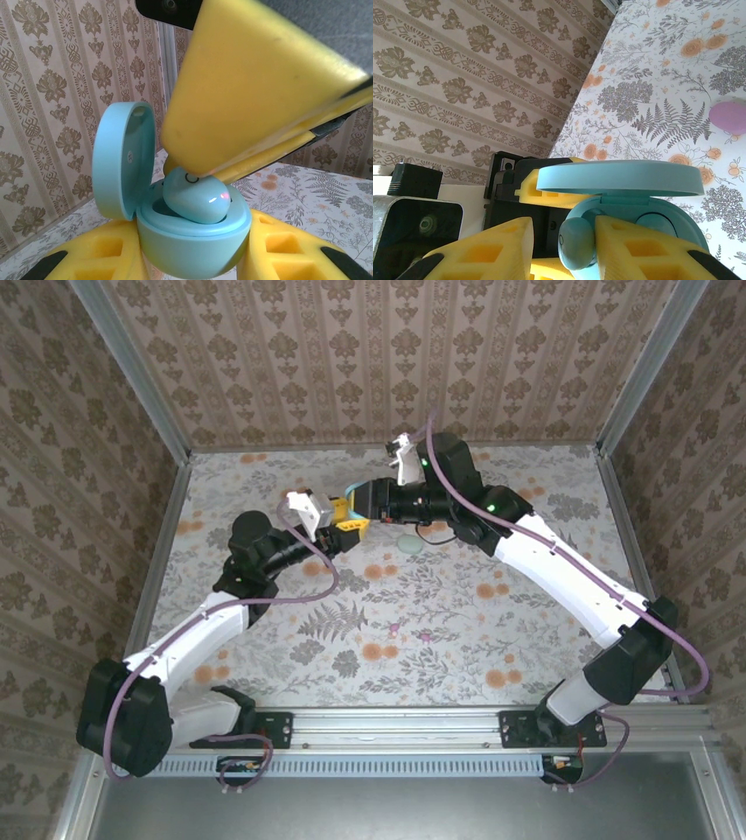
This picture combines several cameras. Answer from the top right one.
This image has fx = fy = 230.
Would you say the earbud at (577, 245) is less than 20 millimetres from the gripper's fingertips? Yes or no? yes
